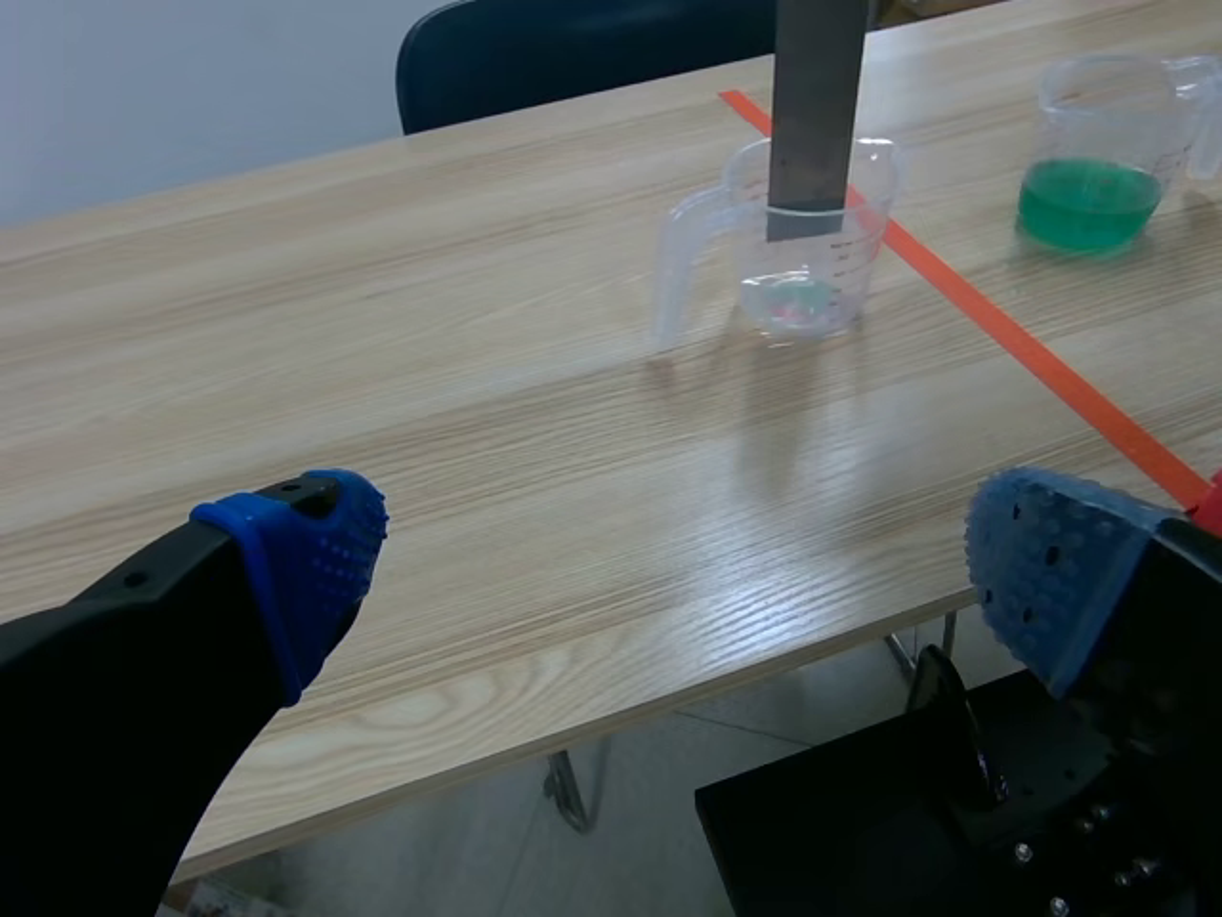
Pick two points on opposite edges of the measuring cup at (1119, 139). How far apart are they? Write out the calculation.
Real size ≈ 11.3 cm
Opposite edges: (1119, 56), (1119, 245)
Size in the image = 245 - 56 = 189 px
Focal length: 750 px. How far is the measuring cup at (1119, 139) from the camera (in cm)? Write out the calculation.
Distance = focal length × real size / size in the image = 750 × 11.3 / 189 = 44.8 cm
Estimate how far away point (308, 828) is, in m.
0.28
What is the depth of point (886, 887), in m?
0.44
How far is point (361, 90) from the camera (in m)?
1.00
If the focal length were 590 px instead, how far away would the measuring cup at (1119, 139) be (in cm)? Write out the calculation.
Distance = focal length × real size / size in the image = 590 × 11.3 / 189 = 35.3 cm
